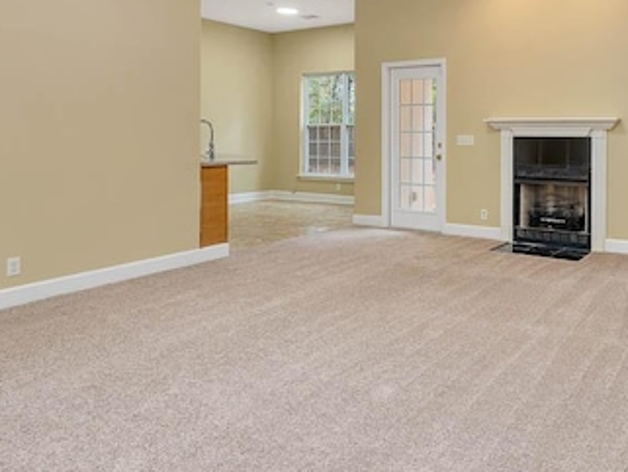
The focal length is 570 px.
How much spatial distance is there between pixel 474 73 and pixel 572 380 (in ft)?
14.2

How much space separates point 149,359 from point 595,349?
7.60 ft

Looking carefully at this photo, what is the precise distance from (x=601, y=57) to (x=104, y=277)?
4.80m

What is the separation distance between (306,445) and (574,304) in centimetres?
231

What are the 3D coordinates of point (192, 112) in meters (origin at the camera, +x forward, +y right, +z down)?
(5.39, -1.04, -1.13)

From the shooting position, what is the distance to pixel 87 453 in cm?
234

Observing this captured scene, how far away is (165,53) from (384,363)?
3.50 meters

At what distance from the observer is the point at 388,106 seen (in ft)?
22.7

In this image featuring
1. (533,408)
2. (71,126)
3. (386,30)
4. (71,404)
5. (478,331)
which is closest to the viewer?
(533,408)

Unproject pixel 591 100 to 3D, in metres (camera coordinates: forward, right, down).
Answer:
(5.16, 2.75, -1.33)

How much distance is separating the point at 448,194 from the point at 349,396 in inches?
169

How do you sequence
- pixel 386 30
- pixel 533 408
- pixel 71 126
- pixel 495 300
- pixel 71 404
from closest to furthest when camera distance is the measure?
1. pixel 533 408
2. pixel 71 404
3. pixel 495 300
4. pixel 71 126
5. pixel 386 30

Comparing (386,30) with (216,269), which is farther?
(386,30)

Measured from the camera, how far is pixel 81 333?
3.74 metres

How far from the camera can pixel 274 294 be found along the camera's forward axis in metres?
4.34

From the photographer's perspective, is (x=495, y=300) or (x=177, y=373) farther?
(x=495, y=300)

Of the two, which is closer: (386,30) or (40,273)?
(40,273)

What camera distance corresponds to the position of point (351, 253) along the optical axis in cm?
568

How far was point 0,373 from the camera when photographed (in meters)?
3.21

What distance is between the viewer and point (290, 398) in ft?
8.62

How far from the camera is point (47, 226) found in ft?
15.0

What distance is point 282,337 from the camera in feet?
11.2

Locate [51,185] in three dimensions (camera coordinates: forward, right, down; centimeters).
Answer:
(455, -180, -39)
